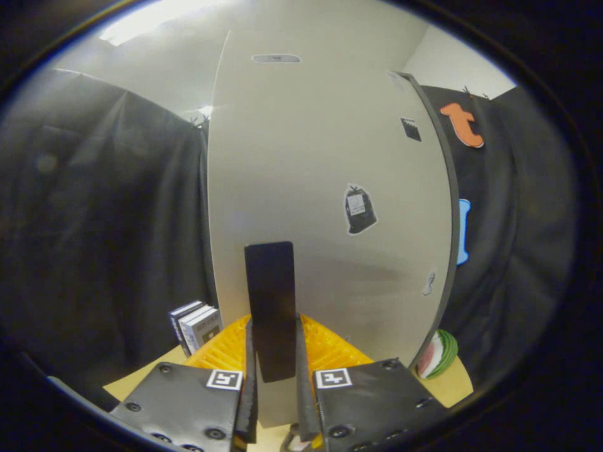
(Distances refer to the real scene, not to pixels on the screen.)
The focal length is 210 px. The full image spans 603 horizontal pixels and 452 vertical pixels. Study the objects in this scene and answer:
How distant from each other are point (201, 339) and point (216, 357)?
58.6 centimetres

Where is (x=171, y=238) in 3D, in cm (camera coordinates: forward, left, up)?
(70.4, 51.8, -5.5)

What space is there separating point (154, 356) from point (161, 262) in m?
0.452

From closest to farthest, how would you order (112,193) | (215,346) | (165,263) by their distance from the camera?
1. (215,346)
2. (112,193)
3. (165,263)

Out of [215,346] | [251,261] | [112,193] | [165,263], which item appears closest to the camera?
[215,346]

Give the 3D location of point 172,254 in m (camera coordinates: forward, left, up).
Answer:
(0.696, 0.510, -0.127)

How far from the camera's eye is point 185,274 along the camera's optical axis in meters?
0.738

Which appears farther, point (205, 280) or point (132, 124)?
point (205, 280)

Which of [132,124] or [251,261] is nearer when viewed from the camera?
[251,261]

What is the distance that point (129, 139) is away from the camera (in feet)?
1.611

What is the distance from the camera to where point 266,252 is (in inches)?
4.87

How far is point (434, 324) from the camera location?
0.841 feet

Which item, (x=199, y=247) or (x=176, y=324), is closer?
(x=176, y=324)

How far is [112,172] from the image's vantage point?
17.58 inches

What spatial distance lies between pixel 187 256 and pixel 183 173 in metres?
0.431

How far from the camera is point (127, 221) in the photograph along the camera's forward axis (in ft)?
1.696

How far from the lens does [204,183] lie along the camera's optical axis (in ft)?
2.928

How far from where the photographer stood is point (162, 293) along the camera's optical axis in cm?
61.5

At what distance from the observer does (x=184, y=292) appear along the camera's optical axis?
71.1cm

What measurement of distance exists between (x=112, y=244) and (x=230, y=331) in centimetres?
65.7

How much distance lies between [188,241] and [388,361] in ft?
2.909

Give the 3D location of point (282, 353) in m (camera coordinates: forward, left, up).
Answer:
(0.124, 0.011, -0.107)

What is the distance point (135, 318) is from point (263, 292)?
0.723 meters
